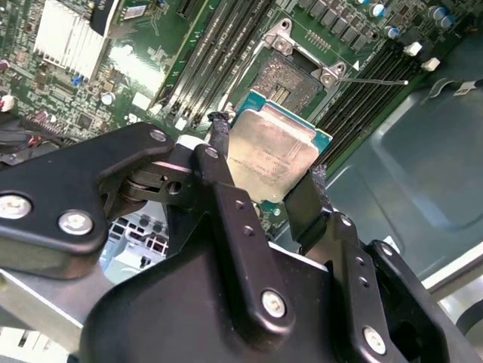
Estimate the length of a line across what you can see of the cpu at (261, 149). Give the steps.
Physical size ≈ 4.2 cm
Edge pixels: (229, 130), (302, 174)
Size in the image = √((302 - 229)² + (174 - 130)²) = 85 px
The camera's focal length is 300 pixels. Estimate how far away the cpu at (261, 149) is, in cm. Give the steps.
Depth = focal length × physical size / size in the image = 300 × 4.2 / 85 = 14.8 cm
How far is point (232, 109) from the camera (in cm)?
25.5
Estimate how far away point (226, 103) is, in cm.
25.5
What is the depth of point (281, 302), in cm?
6.3
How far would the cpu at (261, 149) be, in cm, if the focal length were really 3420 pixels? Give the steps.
Depth = focal length × physical size / size in the image = 3420 × 4.2 / 85 = 169.0 cm
